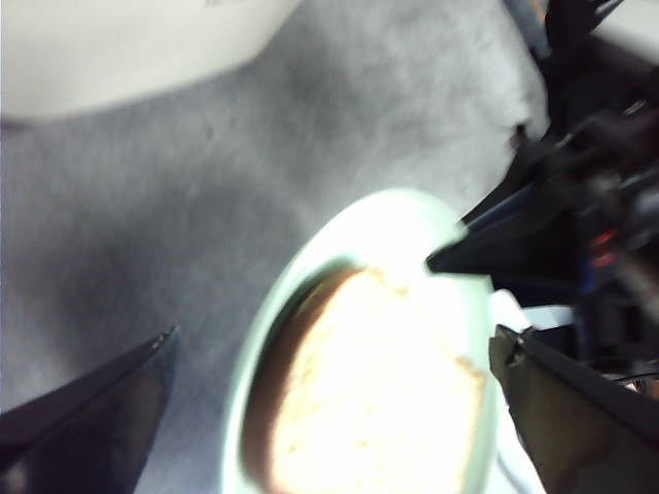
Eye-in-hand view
finger alignment to the bread at pixel (372,402): Right: 0.012 m, then down: 0.036 m
the plate at pixel (258,350) vertical alignment error from the gripper axis, hand camera: Down: 0.008 m
camera range to the bread at pixel (372,402): 0.163 m
fingertip-to-plate at pixel (258,350) lateral offset: Left: 0.024 m
